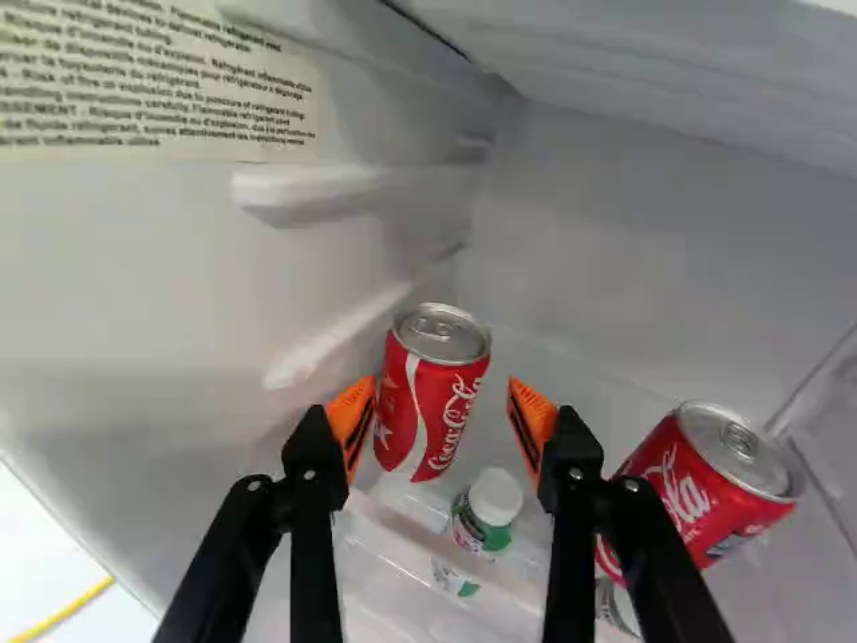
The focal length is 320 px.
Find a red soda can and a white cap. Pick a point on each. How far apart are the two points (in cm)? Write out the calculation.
Red soda can: at (433, 387), depth ~ 15.5 cm
White cap: at (494, 497), depth ~ 24.1 cm
Gap in the image plane ~ 10.6 cm
Depth gap = 24.1 - 15.5 = 8.6 cm
Straight-line distance = sqrt(gap in the image plane**2 + depth gap**2) = sqrt(10.6**2 + 8.6**2) = 13.6 cm
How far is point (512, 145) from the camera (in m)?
0.314
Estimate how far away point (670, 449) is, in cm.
14.6
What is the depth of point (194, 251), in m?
0.098
